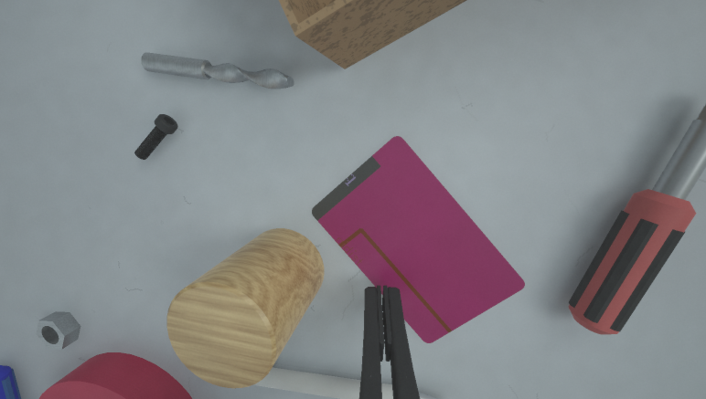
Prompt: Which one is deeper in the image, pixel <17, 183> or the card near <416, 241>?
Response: pixel <17, 183>

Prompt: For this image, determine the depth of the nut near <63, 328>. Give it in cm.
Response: 19.4 cm

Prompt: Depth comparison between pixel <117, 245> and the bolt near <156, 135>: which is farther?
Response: pixel <117, 245>

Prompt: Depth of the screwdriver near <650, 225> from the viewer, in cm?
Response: 11.1 cm

